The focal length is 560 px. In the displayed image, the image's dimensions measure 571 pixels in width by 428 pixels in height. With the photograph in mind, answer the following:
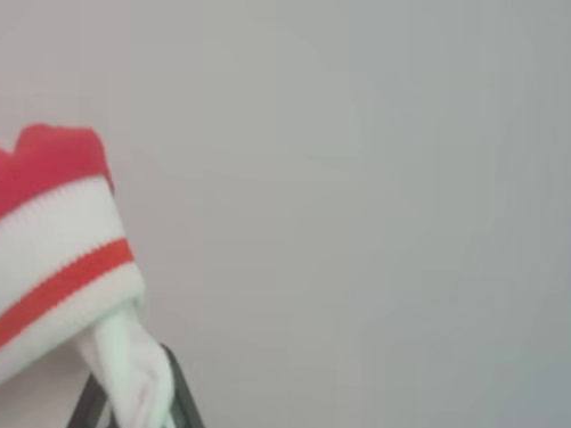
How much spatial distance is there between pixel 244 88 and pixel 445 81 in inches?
3.50

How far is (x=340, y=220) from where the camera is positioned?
315 millimetres

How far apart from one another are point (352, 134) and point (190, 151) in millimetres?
74

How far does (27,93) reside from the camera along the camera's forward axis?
0.804 feet

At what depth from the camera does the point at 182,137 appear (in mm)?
268

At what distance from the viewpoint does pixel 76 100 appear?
25.0 cm

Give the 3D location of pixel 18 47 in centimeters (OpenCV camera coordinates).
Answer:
(-11.6, -7.5, 23.5)

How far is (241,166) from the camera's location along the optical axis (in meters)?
0.28

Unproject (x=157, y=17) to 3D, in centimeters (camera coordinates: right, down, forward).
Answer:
(-5.3, -8.3, 23.7)

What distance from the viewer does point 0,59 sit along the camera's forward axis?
236mm

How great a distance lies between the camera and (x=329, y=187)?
0.30 m

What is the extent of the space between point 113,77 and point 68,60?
0.02 meters

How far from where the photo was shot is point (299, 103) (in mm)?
265

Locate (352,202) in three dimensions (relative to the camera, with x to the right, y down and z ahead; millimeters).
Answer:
(32, -5, 306)

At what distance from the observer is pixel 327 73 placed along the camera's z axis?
0.852 feet
